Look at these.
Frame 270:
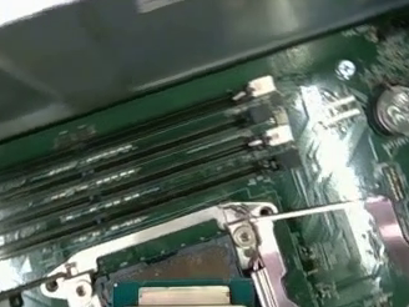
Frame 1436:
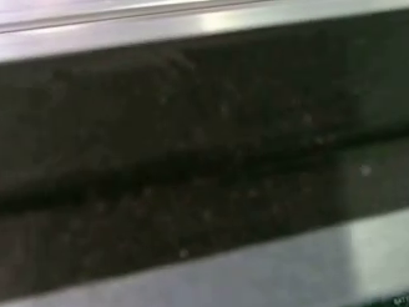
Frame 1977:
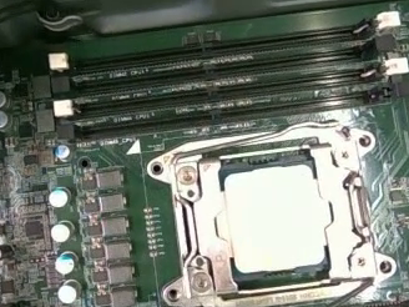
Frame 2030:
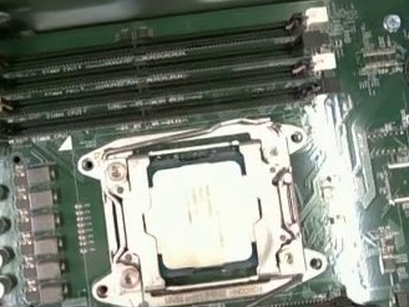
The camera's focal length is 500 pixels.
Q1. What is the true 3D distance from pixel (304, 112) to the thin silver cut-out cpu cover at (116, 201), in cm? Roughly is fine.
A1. I get 9 centimetres.

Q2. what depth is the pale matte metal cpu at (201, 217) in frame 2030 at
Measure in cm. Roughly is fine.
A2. 21 centimetres or so.

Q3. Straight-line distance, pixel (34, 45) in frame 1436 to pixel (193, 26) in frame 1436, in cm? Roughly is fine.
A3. Roughly 7 centimetres.

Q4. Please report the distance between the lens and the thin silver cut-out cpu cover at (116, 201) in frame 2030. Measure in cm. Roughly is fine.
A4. Estimated at 21 centimetres.

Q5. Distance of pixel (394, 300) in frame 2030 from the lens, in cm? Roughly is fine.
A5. It's roughly 23 centimetres from the lens.

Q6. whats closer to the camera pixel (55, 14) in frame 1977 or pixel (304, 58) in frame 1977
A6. Pixel (55, 14) in frame 1977.

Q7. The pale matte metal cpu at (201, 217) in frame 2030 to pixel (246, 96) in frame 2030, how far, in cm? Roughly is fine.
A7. 6 centimetres

